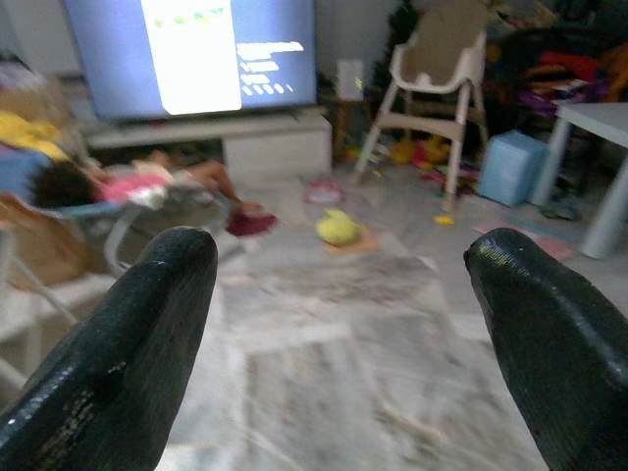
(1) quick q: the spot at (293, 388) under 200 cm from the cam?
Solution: yep
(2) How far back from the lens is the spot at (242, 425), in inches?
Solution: The spot at (242, 425) sits about 36.4 in away.
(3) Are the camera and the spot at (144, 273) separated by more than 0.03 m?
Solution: yep
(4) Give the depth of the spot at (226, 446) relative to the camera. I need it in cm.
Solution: Close to 88.5 cm.
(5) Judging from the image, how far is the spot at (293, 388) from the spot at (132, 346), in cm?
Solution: approx 102.1 cm
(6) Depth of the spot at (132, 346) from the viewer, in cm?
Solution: Maybe 6.0 cm.
